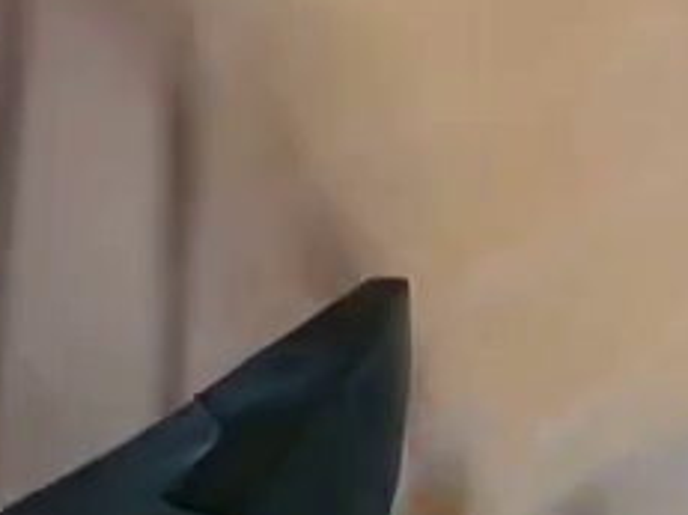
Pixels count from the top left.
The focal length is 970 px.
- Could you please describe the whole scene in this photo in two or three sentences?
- A dark, tapered gripper finger reaches in from the bottom left, in front of a very blurry background. The background is mostly tan, with a greyish-pink area crossed by darker vertical bands on the left. Near the bottom there is a small orange blur and some pale patches, too indistinct to identify.
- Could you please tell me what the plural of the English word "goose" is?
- Geese
- Estimate depth: the point at [615, 266].
- about 23.5 cm
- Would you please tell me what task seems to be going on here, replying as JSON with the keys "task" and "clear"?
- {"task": "unknown; no object is visibly being held or handled, and the surroundings are too blurry to tell", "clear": false}
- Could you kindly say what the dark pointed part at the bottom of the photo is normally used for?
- Gripping and picking up objects
